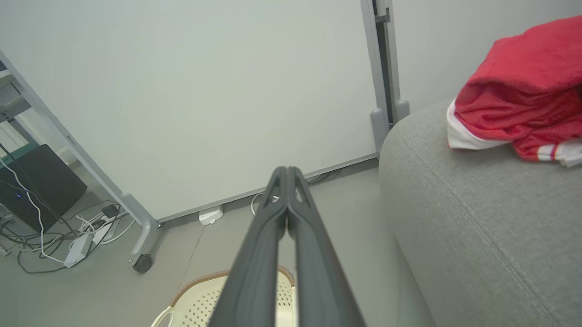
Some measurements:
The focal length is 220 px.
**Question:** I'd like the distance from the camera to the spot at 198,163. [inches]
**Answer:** 31.0 inches.

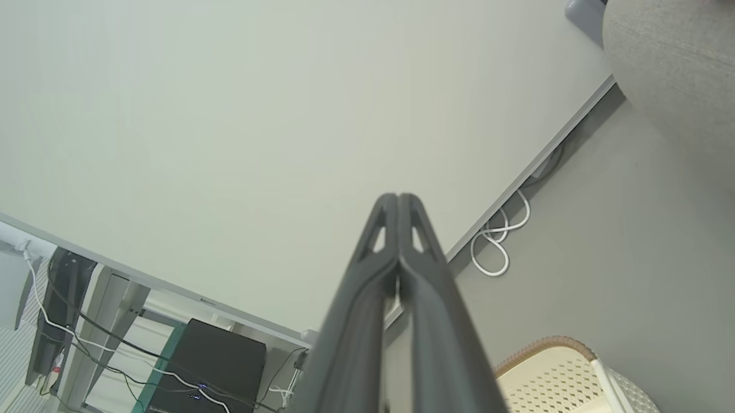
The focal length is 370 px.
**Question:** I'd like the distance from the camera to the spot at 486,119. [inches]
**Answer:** 27.3 inches.

